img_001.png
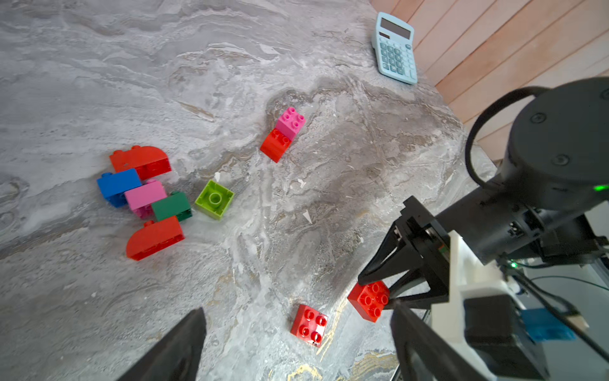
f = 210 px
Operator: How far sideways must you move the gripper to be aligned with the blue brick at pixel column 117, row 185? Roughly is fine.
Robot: Left: 7 inches.
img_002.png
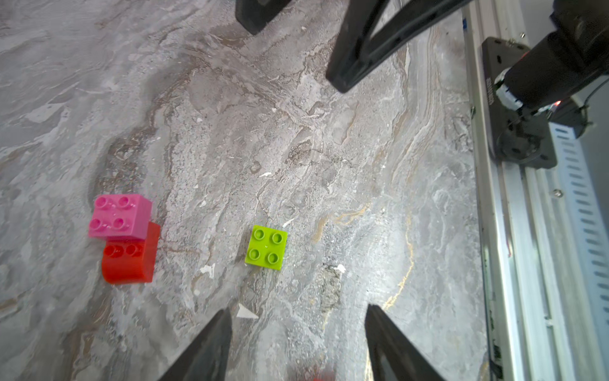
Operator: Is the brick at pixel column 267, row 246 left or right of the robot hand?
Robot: Left.
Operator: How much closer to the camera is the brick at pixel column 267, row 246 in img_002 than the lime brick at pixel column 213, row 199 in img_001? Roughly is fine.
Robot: 2 inches.
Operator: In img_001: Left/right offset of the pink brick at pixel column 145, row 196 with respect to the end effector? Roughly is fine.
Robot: Left: 6 inches.
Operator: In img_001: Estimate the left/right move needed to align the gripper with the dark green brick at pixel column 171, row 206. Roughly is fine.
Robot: Left: 5 inches.
